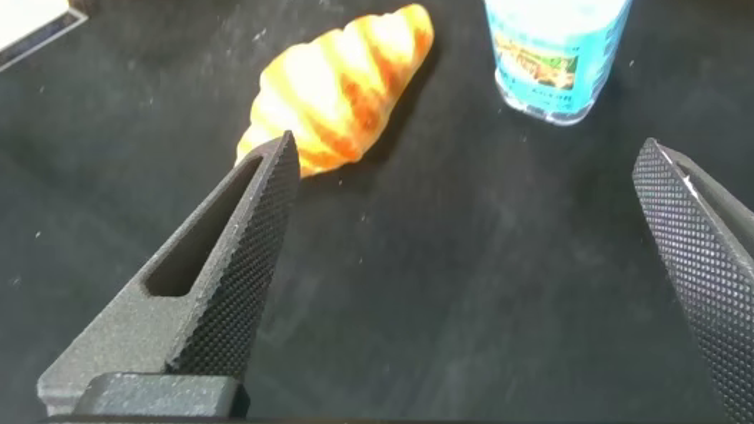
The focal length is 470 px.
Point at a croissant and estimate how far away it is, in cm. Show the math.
Pixel: (341, 83)
Edges: (280, 54), (389, 117)
Apparent size = √((389 − 280)² + (117 − 54)²) = 126 px
Real size ≈ 7.5 cm
Depth = focal length × real size / apparent size = 470 × 7.5 / 126 = 28.0 cm
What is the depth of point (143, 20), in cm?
36.0
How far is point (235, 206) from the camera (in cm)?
10.1
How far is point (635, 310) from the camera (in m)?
0.234
